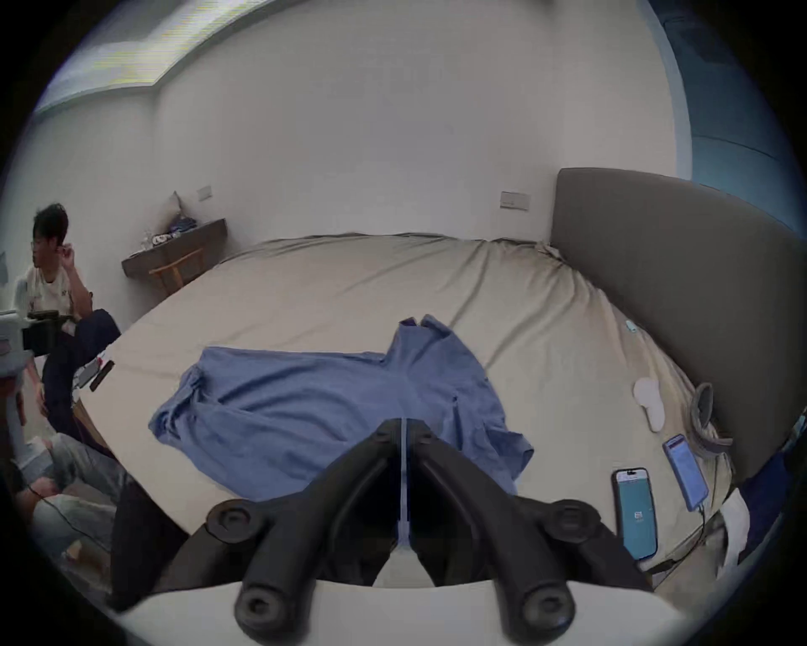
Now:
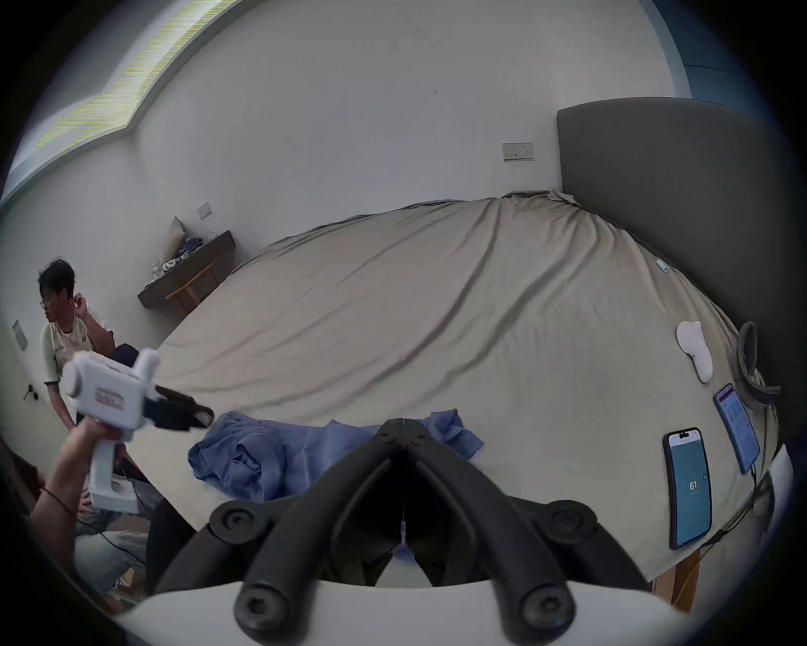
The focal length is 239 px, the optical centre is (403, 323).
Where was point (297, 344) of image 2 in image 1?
[284, 350]
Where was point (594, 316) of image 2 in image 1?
[561, 365]
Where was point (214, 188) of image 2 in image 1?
[221, 173]
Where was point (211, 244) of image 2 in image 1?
[204, 229]
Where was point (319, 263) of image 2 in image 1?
[311, 273]
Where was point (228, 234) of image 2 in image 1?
[223, 222]
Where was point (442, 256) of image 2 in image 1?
[430, 290]
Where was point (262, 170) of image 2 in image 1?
[271, 167]
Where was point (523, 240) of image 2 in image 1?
[507, 287]
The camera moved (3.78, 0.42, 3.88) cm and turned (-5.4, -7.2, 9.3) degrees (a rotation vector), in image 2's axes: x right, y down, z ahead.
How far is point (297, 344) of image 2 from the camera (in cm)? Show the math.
Same point in image 1: (284, 350)
Lens distortion: too large to triangulate
Depth by eye: about 48.7 cm
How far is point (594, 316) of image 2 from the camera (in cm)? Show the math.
Same point in image 1: (561, 365)
Lens distortion: too large to triangulate
Depth by eye: about 35.1 cm
